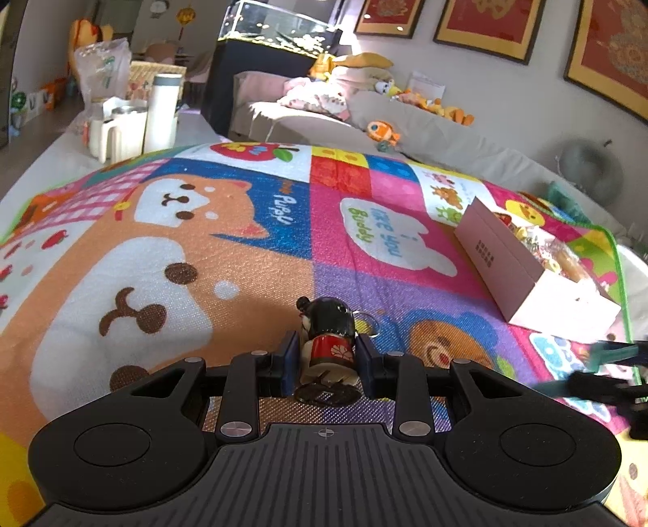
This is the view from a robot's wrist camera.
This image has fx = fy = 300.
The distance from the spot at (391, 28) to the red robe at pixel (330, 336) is 2435 millimetres.
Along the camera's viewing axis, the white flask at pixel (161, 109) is 522 millimetres out.
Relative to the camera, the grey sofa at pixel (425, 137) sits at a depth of 1408 millimetres.
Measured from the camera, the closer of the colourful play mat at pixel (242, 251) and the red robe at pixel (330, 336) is the red robe.
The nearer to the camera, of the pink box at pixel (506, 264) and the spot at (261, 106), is the pink box at pixel (506, 264).
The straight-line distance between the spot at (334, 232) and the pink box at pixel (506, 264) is 188 millimetres.
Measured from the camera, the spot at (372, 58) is 1682 millimetres away.
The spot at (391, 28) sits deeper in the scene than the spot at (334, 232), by 1400 millimetres.
